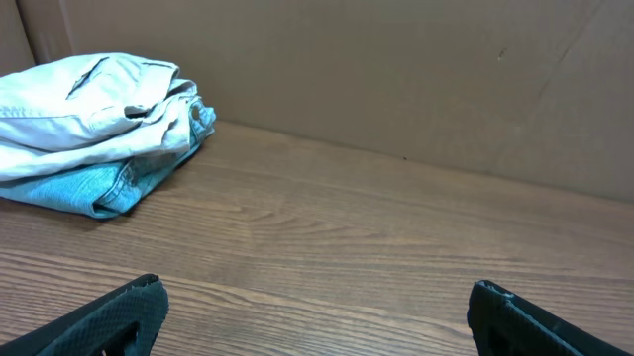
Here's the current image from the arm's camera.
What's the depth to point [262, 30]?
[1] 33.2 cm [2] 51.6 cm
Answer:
[2]
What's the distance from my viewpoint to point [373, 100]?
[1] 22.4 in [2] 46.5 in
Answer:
[1]
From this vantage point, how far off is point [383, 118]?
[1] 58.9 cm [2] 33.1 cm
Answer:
[1]
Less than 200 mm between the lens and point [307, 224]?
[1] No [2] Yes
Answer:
[1]
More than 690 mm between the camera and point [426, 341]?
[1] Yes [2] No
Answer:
[2]
